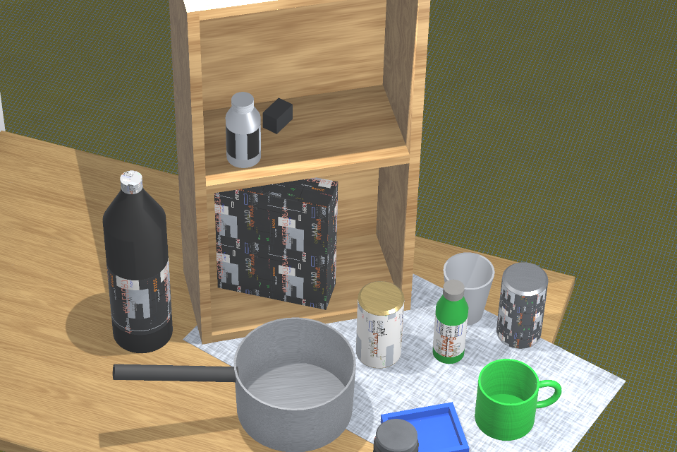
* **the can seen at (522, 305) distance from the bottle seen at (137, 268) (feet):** 2
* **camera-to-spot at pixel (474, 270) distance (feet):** 10
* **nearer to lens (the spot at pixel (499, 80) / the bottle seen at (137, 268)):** bottle seen at (137, 268)
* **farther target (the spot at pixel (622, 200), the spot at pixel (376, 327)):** spot at pixel (622, 200)
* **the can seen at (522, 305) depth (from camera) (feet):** 9
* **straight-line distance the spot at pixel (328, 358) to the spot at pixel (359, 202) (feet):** 1
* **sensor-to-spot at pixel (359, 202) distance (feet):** 10
